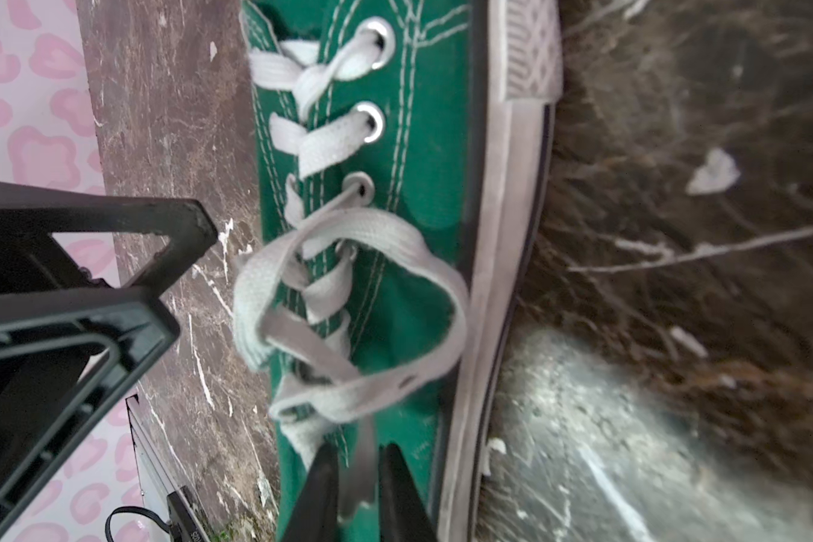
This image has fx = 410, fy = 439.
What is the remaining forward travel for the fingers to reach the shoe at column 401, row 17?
4 centimeters
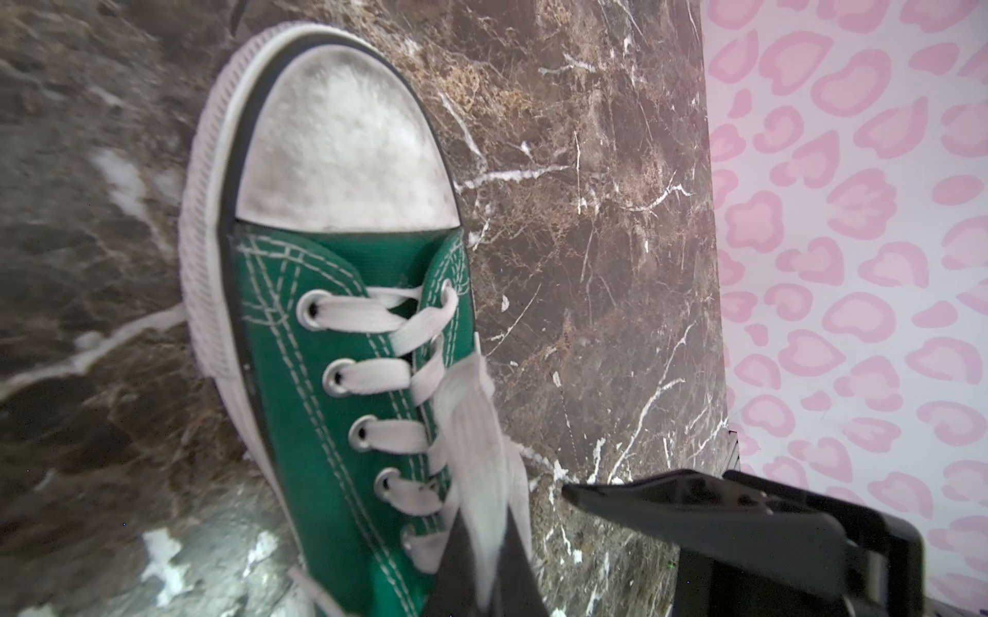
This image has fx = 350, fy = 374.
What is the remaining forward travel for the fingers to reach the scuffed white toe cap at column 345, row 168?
4 centimeters
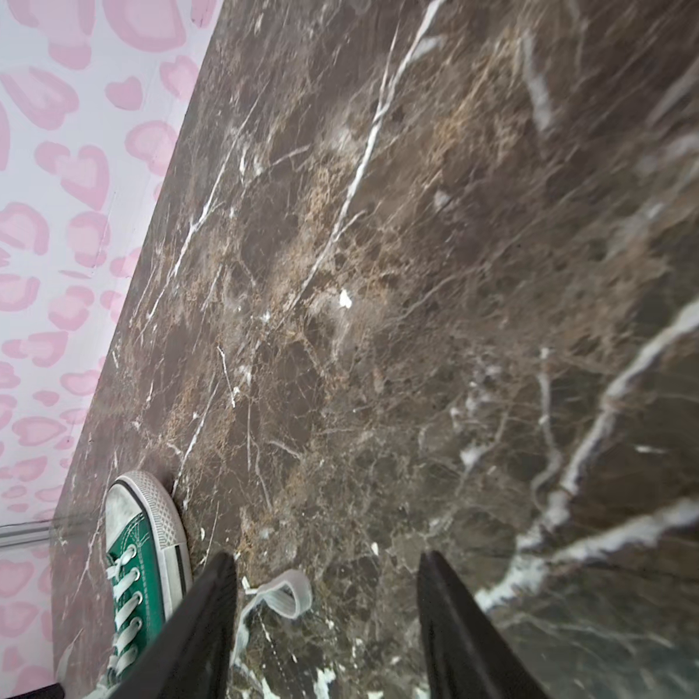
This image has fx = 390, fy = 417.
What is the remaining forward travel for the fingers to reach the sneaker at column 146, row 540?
16 centimeters
